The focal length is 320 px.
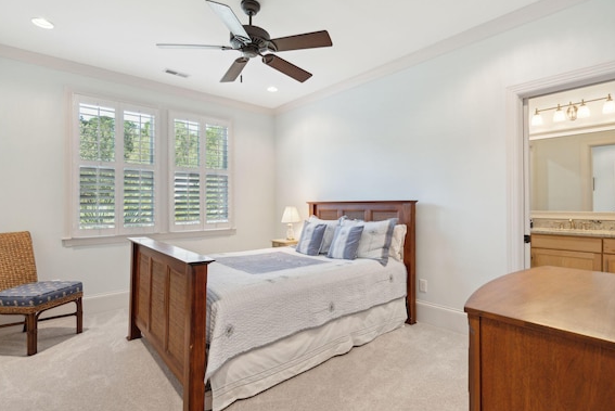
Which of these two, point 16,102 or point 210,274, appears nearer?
point 210,274

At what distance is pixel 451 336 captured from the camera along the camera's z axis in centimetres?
293

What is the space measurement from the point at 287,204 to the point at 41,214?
3068mm

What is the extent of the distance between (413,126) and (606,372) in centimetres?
306

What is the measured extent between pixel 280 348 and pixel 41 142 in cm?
340

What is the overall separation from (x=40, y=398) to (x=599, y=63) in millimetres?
4455

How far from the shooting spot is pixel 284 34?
10.0 ft

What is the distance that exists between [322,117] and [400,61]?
137 centimetres

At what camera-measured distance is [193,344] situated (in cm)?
178

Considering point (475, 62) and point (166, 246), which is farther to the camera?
point (475, 62)

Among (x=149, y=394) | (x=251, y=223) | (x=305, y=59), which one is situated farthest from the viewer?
(x=251, y=223)

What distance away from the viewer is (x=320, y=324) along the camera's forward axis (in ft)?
7.91

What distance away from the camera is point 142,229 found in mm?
4072

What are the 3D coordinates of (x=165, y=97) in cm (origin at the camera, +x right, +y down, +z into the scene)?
(-189, -144, 433)

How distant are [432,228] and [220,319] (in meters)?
2.32

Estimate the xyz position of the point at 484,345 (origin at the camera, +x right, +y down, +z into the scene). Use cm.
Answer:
(50, 40, 89)

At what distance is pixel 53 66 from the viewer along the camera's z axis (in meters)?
3.57

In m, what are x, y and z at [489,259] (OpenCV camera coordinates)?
(1.65, 0.49, 2.85)

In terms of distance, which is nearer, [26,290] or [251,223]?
[26,290]

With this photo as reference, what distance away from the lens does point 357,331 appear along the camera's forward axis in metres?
2.74

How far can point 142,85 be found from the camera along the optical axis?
4.12 meters

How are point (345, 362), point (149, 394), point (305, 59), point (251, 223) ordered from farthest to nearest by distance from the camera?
1. point (251, 223)
2. point (305, 59)
3. point (345, 362)
4. point (149, 394)

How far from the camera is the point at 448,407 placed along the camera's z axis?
75.2 inches
